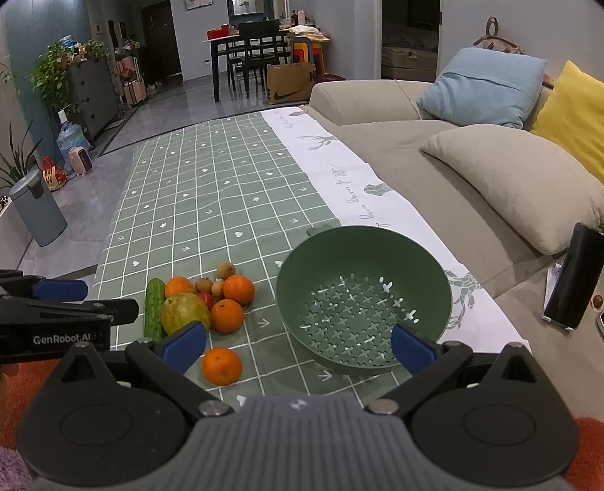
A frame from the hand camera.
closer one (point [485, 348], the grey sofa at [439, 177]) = point [485, 348]
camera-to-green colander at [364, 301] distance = 0.38 m
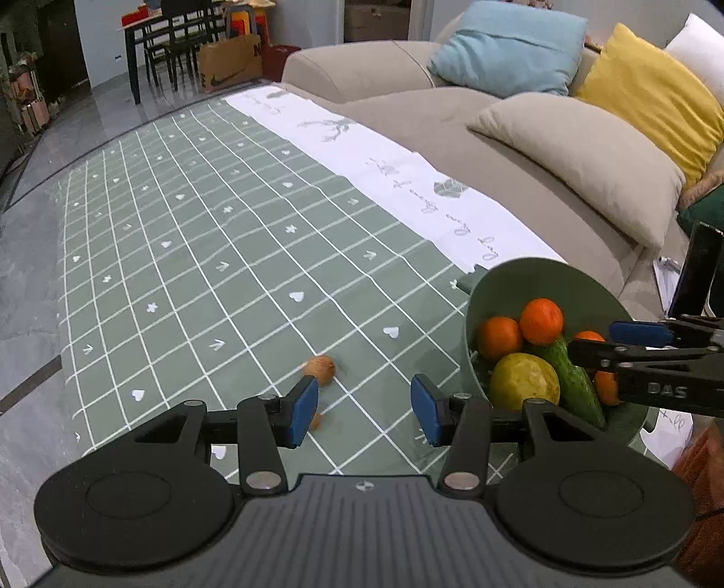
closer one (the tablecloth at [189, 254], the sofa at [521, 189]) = the tablecloth
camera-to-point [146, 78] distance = 2.38 m
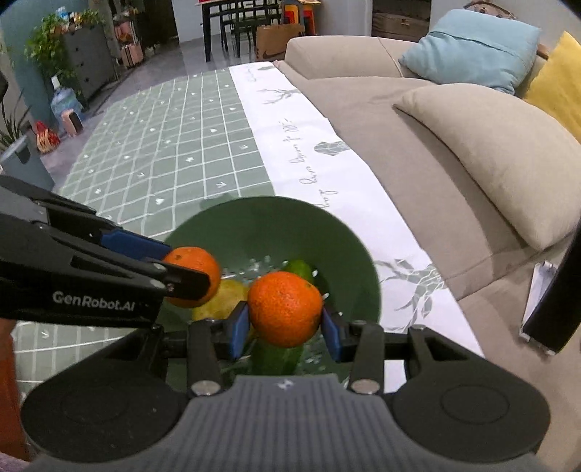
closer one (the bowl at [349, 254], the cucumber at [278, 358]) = the cucumber
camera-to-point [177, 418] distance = 0.04 m
